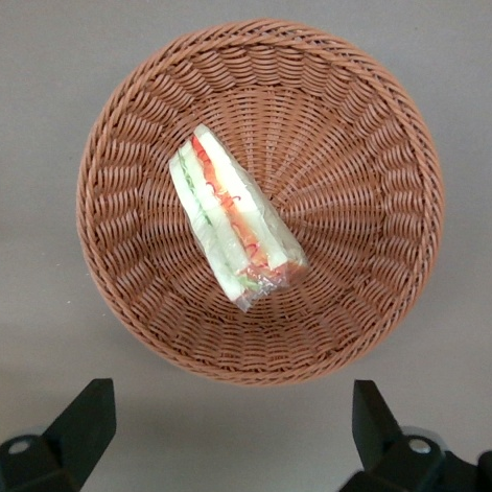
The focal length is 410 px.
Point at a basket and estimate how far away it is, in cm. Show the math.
Location: (330, 136)
Edges: (77, 202), (442, 202)
Span in pixels = 442 - 77 = 365 px
True span ~ 28.5 cm
Distance = focal length * true span / span in pixels = 410 * 28.5 / 365 = 32.0 cm
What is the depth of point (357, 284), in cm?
37.3
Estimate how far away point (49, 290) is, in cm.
39.5
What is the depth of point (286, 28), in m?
0.285
